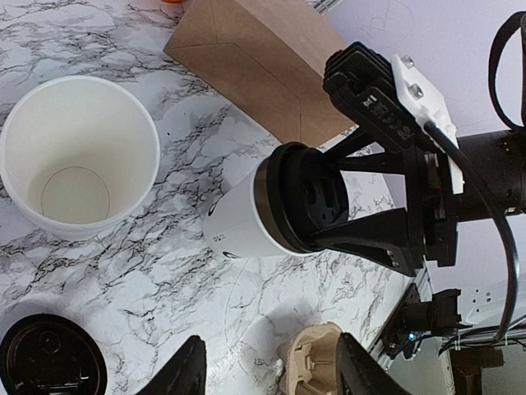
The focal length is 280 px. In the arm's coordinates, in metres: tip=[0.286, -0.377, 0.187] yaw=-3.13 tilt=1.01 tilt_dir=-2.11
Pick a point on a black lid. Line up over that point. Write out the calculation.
Black lid: pixel (50, 355)
Going straight down, the gripper lands at: (146, 319)
Error right in the image ≈ -0.086 m
Error up in the image ≈ -0.041 m
Image right, in the arm's axes = (cos(yaw), sin(yaw)) = (cos(-3.13), sin(-3.13)) = (-1.000, -0.012)
Image up, in the arm's axes = (-sin(yaw), cos(yaw)) = (0.012, -1.000)
Move = error right × image right + error up × image up = -0.086 × (-1.000, -0.012) + (-0.041) × (0.012, -1.000) = (0.086, 0.042) m
Target = tip + move = (0.286, -0.377) + (0.086, 0.042) = (0.372, -0.335) m
Length of the move = √(0.086² + 0.042²) = 0.096 m
Lined up already (within 0.02 m)? 0.096 ≥ 0.02, so no
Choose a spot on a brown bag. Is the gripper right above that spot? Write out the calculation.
Brown bag: pixel (261, 51)
Going straight down, the gripper lands at: (146, 319)
Error right in the image ≈ 0.062 m
Error up in the image ≈ 0.291 m
Image right, in the arm's axes = (cos(yaw), sin(yaw)) = (cos(-3.13), sin(-3.13)) = (-1.000, -0.012)
Image up, in the arm's axes = (-sin(yaw), cos(yaw)) = (0.012, -1.000)
Move = error right × image right + error up × image up = 0.062 × (-1.000, -0.012) + 0.291 × (0.012, -1.000) = (-0.059, -0.292) m
Target = tip + move = (0.286, -0.377) + (-0.059, -0.292) = (0.227, -0.669) m
Length of the move = √((-0.059)² + (-0.292)²) = 0.298 m
Lined up (within 0.02 m)? 0.298 ≥ 0.02, so no
